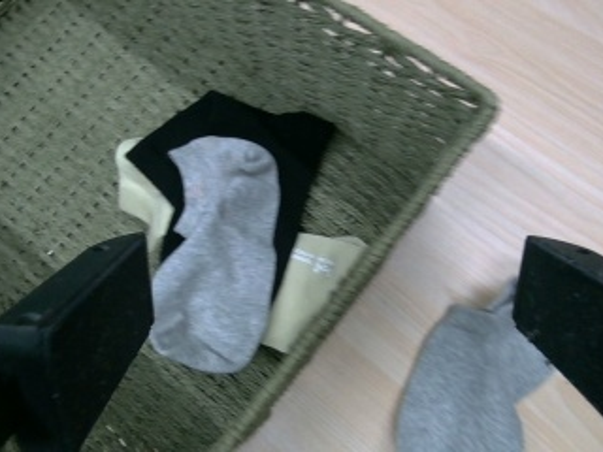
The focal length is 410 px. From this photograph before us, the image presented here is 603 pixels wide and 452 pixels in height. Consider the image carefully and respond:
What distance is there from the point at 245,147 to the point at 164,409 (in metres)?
0.179

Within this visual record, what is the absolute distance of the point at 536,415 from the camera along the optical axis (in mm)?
256

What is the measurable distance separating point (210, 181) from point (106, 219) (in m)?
0.107

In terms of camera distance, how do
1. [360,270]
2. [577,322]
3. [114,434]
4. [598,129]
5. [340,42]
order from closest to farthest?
[577,322] < [360,270] < [340,42] < [114,434] < [598,129]

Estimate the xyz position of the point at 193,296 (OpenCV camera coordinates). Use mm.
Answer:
(-62, 40, 234)

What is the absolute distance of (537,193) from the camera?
286 mm

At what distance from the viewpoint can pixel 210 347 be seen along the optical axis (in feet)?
0.766

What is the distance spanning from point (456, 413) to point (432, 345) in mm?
44

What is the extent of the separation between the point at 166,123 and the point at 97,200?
0.081m

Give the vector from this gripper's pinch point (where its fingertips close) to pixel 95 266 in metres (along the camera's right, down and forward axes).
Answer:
(-0.046, 0.001, -0.037)

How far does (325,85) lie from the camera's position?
0.260 m

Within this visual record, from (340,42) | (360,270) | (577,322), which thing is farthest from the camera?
(340,42)

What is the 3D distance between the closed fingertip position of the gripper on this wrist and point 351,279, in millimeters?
55

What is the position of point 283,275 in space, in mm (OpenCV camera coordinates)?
(-11, 31, 258)

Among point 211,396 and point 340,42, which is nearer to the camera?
point 340,42

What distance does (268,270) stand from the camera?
0.252m

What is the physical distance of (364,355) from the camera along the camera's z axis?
0.271 metres

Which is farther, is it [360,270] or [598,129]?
[598,129]

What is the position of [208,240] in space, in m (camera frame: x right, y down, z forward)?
(-0.053, 0.008, 0.235)

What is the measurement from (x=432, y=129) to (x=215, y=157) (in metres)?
0.127

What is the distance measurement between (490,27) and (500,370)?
0.251 metres

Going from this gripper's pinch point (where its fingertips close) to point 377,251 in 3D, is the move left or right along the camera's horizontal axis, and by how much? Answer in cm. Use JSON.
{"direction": "right", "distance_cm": 2.3}

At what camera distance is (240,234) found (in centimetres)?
24.8

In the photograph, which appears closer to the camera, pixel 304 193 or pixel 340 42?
pixel 340 42

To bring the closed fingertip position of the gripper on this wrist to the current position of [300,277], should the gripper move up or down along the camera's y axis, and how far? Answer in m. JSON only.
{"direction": "down", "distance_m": 0.026}

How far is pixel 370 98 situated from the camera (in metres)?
0.236

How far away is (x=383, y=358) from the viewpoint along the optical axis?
10.63 inches
